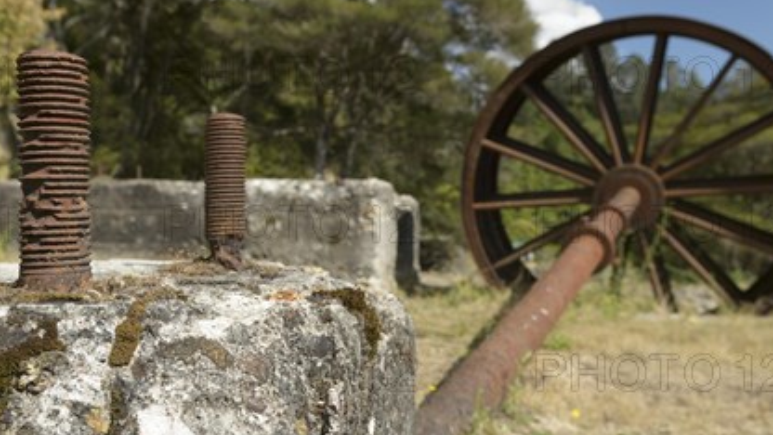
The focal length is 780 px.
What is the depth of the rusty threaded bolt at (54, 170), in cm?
50.5
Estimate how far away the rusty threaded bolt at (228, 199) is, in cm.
68.5
